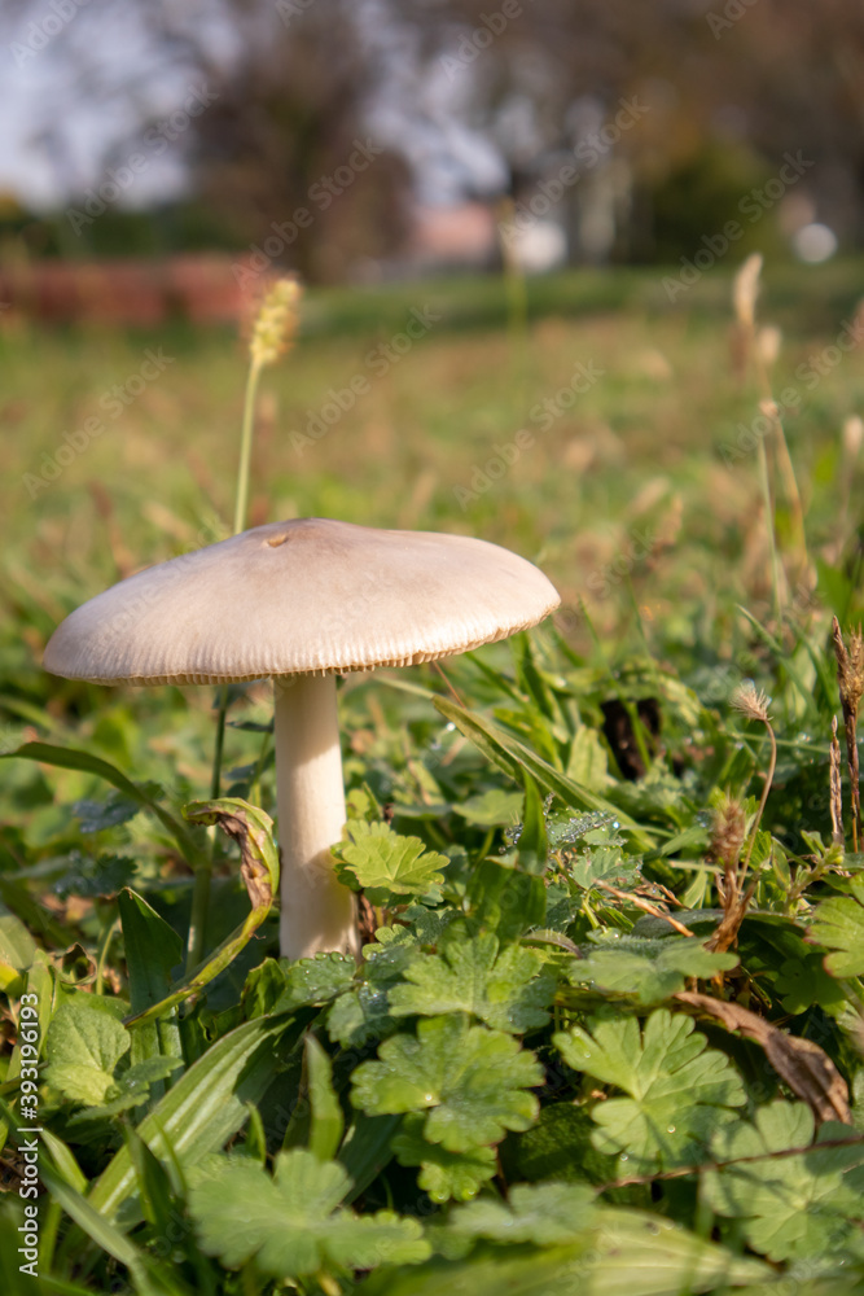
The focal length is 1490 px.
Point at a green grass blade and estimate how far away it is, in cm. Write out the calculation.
Position in the image: (534, 765)
Opposite edges: (435, 703), (650, 843)
Apparent size = √((650 - 435)² + (843 - 703)²) = 257 px
Real size ≈ 4.9 cm
Distance from the camera = focal length × real size / apparent size = 1490 × 4.9 / 257 = 28.4 cm
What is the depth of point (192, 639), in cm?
24.2
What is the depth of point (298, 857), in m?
0.282
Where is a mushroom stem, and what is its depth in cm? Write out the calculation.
Position in the image: (310, 818)
Opposite edges: (302, 675), (315, 953)
Apparent size = √((315 - 302)² + (953 - 675)²) = 278 px
Real size ≈ 5.3 cm
Distance from the camera = focal length × real size / apparent size = 1490 × 5.3 / 278 = 28.4 cm
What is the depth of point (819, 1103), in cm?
22.7
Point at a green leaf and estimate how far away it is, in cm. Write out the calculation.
Position in the image: (295, 1221)
Opposite edges: (189, 1200), (428, 1244)
Apparent size = √((428 - 189)² + (1244 - 1200)²) = 243 px
Real size ≈ 3.4 cm
Distance from the camera = focal length × real size / apparent size = 1490 × 3.4 / 243 = 20.8 cm
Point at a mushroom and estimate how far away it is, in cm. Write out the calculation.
Position in the image: (305, 649)
Opposite edges: (52, 673), (530, 564)
Apparent size = √((530 - 52)² + (673 - 564)²) = 490 px
Real size ≈ 8.3 cm
Distance from the camera = focal length × real size / apparent size = 1490 × 8.3 / 490 = 25.2 cm
